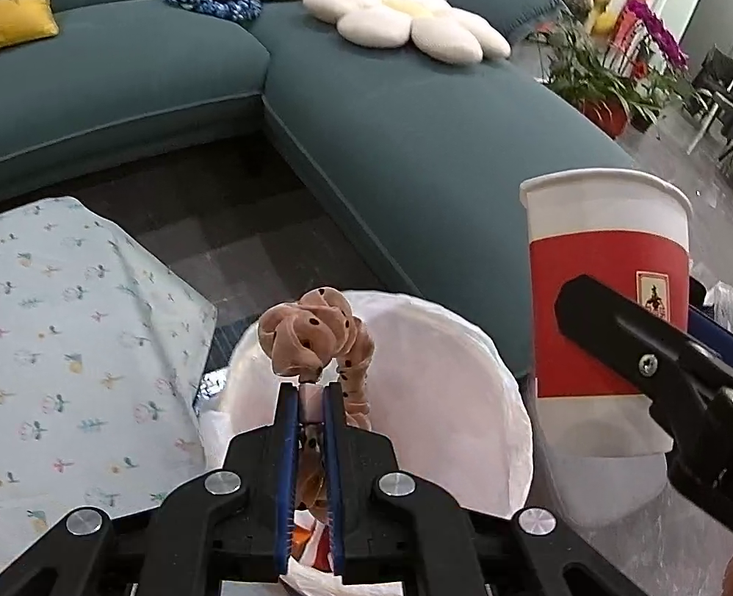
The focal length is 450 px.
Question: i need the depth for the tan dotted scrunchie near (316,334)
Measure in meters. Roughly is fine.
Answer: ~0.13 m

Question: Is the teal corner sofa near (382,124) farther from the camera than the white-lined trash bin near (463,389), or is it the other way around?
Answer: The teal corner sofa

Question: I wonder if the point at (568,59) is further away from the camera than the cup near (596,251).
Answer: Yes

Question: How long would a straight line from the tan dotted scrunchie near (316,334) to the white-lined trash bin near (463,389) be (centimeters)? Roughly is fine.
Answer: ~32 cm

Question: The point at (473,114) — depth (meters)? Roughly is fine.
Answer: ~0.77 m

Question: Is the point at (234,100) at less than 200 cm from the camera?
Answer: Yes

